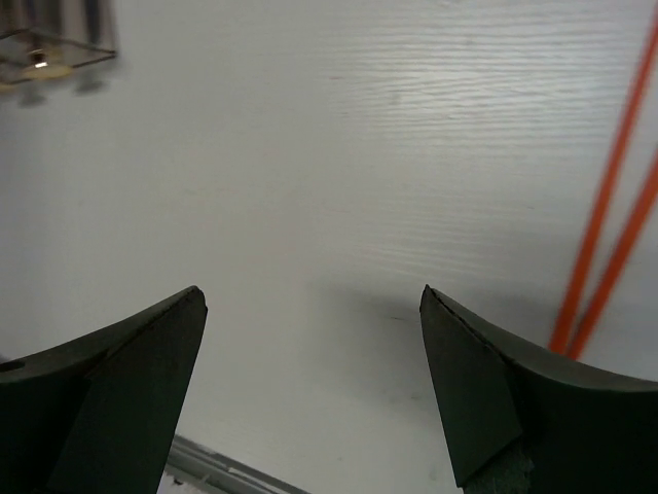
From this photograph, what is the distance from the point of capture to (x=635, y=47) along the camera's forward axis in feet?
0.578

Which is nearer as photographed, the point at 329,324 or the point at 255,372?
the point at 329,324

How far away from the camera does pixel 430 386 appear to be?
248 millimetres

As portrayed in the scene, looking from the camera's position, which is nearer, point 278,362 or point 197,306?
point 197,306

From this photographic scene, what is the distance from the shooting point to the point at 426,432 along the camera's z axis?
255 mm

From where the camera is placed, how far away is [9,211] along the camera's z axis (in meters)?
0.418

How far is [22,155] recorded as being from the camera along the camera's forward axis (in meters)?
0.390

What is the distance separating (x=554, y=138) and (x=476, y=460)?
0.164 m

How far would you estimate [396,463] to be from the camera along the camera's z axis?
26.9 cm

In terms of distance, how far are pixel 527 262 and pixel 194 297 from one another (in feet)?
0.550

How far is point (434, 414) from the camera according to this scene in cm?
25.0

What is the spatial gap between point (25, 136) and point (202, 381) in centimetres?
29.0

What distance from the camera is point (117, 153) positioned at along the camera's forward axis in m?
0.331

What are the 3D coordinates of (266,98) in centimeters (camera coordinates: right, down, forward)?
(-4.1, -10.1, 26.1)

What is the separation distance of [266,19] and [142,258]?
0.700 feet

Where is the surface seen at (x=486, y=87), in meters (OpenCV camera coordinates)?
(0.081, -0.085, 0.205)
